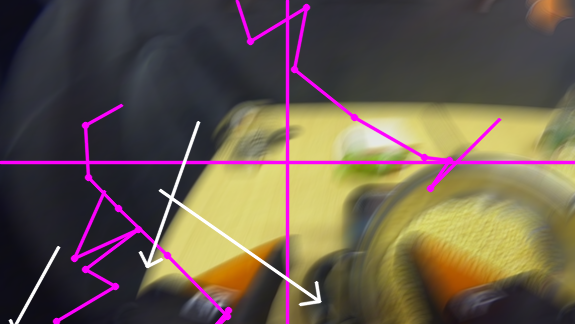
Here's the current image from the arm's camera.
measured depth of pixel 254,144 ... 47 cm
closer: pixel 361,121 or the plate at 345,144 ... the plate at 345,144
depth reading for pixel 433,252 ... 10 cm
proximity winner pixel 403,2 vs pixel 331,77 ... pixel 403,2
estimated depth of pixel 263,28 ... 54 cm
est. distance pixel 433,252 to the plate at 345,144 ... 39 cm
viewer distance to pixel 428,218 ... 22 cm
